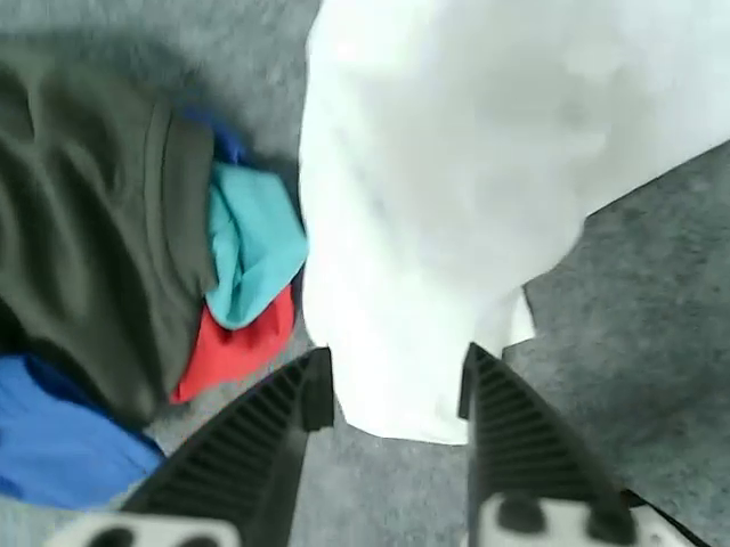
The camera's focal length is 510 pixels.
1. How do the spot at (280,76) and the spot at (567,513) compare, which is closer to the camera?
The spot at (567,513) is nearer the lens.
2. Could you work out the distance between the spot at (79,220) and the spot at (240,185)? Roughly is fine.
Straight line: 62 mm.
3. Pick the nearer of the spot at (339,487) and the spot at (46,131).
Should be the spot at (46,131).
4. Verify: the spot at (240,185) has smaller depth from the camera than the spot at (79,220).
no
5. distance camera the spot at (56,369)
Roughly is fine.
Approximately 189 mm.
